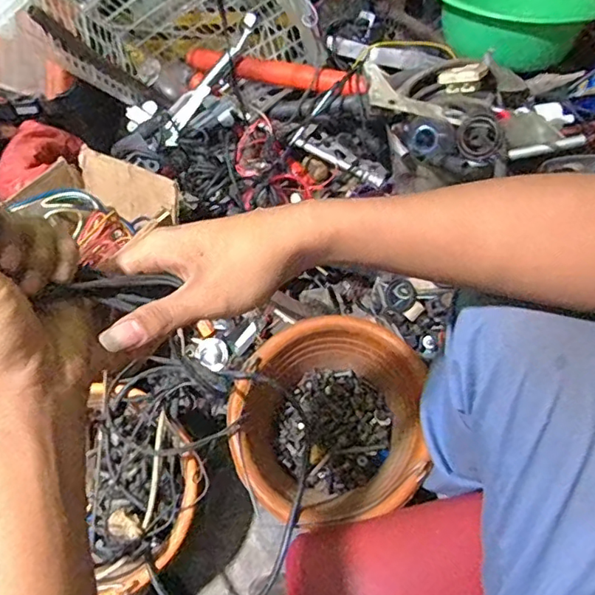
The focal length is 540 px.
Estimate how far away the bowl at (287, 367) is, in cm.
72.0
